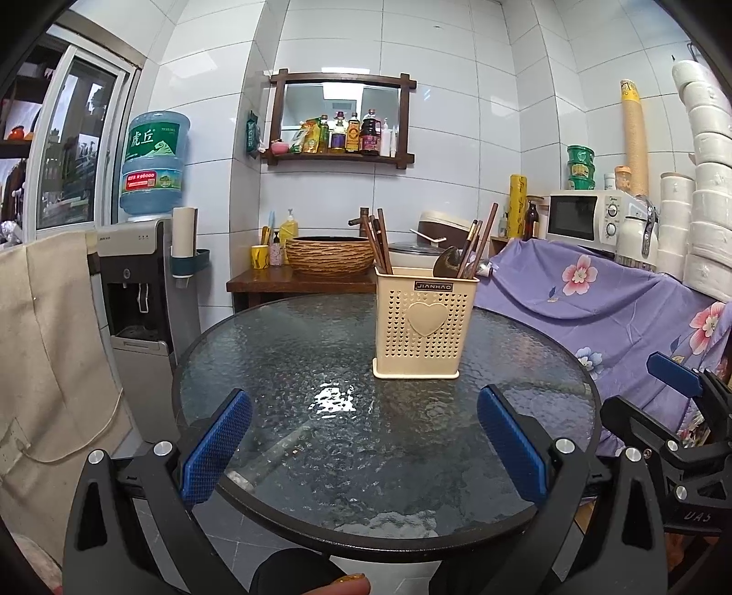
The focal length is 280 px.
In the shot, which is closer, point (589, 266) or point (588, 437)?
point (588, 437)

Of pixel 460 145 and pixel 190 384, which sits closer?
pixel 190 384

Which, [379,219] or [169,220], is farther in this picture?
[169,220]

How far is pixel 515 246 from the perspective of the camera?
1200 millimetres

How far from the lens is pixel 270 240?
1.31 metres

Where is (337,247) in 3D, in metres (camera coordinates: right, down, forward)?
(-0.101, -0.218, 0.996)

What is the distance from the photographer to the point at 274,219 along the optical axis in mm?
1339

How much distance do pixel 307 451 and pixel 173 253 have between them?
0.83m

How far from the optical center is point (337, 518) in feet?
0.60

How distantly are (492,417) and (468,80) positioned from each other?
6.026ft

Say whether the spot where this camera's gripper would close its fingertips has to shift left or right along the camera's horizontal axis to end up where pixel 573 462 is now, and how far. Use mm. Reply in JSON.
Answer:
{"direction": "right", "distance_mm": 60}

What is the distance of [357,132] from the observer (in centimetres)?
117.2

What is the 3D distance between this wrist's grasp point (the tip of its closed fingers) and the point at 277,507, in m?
0.17

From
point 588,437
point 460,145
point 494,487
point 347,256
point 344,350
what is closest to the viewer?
point 494,487

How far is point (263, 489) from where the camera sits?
0.20 m

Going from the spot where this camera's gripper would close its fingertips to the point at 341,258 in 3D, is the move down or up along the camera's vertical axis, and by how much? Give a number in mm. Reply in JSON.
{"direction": "up", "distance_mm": 216}

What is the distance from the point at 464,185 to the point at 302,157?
0.87m

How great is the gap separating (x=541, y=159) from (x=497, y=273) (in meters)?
0.81

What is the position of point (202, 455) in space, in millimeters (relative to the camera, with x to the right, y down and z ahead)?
(-51, 46, 68)

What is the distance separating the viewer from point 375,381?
398 millimetres

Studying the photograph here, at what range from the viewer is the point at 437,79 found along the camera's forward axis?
1.17m

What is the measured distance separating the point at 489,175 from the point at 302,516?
1.68 m

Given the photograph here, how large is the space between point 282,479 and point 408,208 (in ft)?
4.55

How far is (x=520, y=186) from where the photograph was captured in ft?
3.97

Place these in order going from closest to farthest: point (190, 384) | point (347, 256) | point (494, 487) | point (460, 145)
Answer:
point (494, 487), point (190, 384), point (347, 256), point (460, 145)

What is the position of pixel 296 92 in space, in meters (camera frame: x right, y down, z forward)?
(-0.369, -1.147, 1.143)

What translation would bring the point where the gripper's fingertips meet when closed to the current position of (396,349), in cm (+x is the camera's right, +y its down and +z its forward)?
(4.5, 2.5, 26.3)
